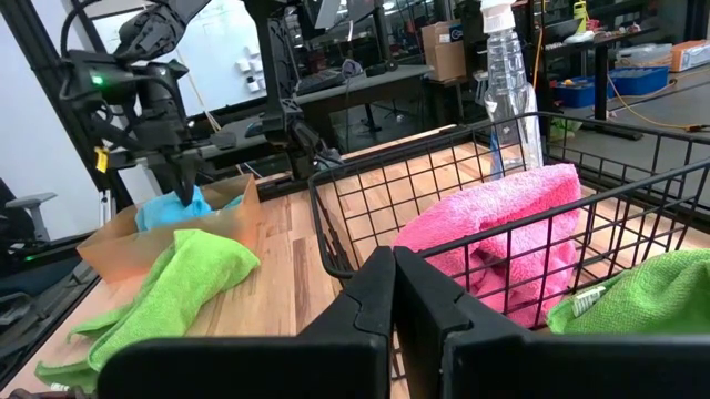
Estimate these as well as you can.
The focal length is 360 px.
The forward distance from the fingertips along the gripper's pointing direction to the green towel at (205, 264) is 0.271 metres.
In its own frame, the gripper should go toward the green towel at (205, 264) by 0.193 metres to the left and 0.162 metres down.
